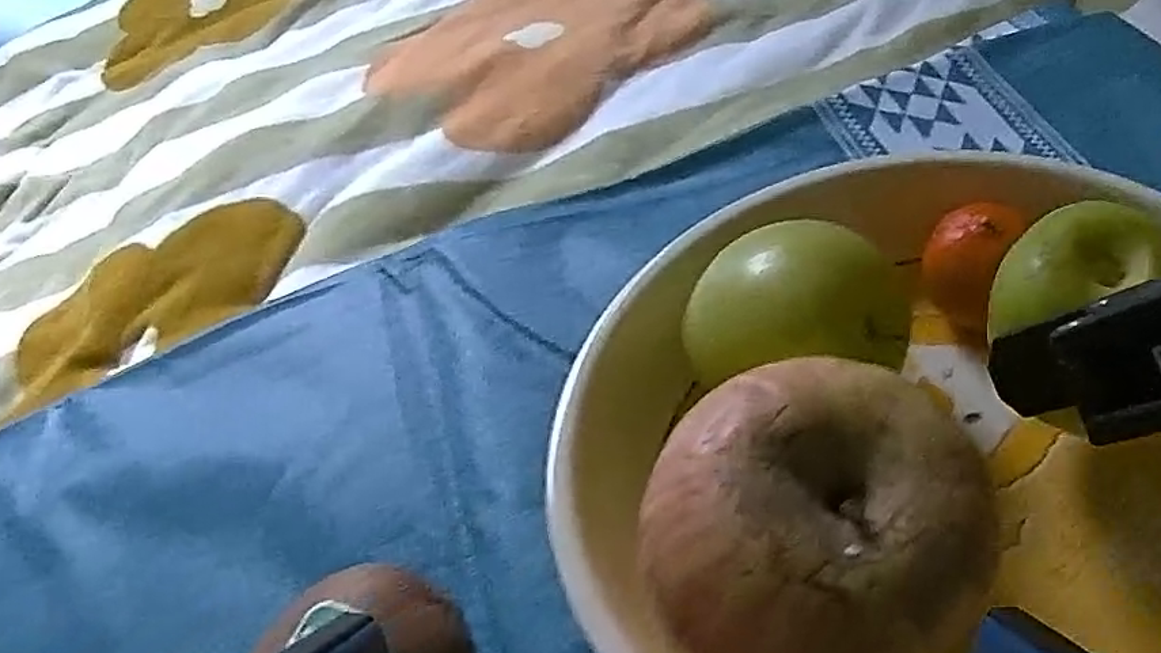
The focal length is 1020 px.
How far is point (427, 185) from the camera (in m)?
0.703
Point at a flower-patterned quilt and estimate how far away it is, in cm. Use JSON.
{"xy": [534, 21], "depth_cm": 82.6}
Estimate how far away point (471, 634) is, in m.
0.228
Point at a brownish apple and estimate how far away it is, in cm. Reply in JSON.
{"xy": [820, 517], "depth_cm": 17.9}
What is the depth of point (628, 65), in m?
0.767
